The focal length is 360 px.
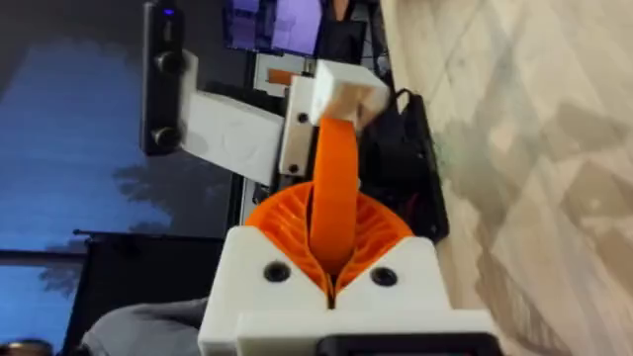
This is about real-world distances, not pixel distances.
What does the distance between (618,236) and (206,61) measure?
7.833ft

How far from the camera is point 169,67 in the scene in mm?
293

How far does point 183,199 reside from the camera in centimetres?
209.5

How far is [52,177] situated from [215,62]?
1.12 metres

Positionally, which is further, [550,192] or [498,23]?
[498,23]

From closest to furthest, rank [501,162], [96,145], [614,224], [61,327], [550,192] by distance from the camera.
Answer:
1. [614,224]
2. [550,192]
3. [501,162]
4. [61,327]
5. [96,145]

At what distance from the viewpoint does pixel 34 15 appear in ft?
7.06

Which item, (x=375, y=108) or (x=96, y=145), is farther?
(x=96, y=145)

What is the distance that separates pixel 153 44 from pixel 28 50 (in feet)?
8.05

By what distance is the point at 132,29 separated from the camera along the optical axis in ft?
7.49

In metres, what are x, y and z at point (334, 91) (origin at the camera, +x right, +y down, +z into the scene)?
(0.008, -0.047, 0.208)

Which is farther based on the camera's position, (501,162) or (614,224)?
(501,162)

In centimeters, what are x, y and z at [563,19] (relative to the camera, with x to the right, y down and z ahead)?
(17.7, -11.3, 26.4)

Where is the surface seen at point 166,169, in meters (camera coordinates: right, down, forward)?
(-0.900, -0.020, 2.115)

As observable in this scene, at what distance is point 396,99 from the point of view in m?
0.55

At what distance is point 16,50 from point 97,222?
1.12 meters

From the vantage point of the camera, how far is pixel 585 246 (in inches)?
9.11

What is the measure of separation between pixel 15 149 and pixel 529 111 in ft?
8.02

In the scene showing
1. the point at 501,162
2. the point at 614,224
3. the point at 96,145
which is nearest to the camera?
the point at 614,224

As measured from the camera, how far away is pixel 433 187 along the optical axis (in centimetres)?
40.7

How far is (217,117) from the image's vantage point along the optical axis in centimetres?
30.2

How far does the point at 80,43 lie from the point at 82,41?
0.67 inches

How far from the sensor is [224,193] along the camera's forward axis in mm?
2165
